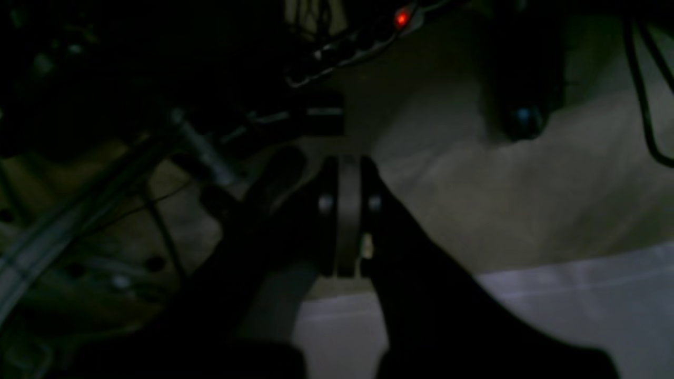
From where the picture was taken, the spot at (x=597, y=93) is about seventy-one centimetres away.
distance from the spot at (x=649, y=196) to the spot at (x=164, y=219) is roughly one hundred sixty-three centimetres
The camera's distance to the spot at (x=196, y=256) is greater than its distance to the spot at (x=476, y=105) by forty centimetres.
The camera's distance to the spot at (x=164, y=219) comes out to one hundred four centimetres.
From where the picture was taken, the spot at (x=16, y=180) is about one hundred four centimetres away.
